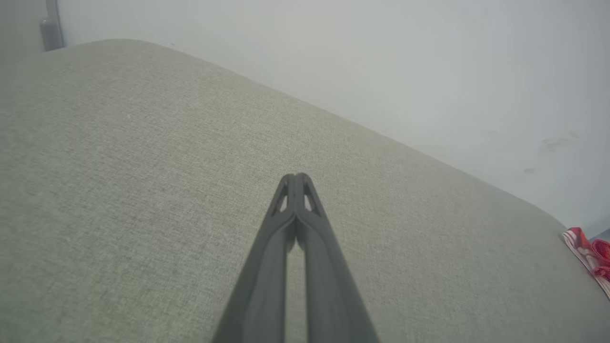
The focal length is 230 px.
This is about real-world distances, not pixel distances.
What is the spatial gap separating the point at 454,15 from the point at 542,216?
485mm

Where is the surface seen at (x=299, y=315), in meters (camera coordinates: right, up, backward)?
(-0.005, -0.113, -0.172)

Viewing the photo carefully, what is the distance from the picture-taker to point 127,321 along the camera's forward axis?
0.14 meters

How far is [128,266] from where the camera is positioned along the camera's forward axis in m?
0.15

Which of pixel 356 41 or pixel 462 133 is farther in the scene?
pixel 462 133

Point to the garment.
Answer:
(589,252)

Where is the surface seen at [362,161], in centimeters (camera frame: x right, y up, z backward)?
(8.4, 0.4, -34.6)

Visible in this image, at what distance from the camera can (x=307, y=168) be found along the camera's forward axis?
0.939ft

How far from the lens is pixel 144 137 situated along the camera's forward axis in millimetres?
231

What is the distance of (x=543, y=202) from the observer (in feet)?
2.54

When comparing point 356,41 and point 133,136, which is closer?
point 133,136

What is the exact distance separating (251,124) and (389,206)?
209mm

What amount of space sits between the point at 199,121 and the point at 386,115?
0.53 meters

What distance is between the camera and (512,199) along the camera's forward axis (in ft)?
1.56

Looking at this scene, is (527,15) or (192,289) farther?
(527,15)

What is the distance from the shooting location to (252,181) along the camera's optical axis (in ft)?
0.79

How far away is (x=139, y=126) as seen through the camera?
0.786 ft

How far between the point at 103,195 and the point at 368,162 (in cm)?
30.9
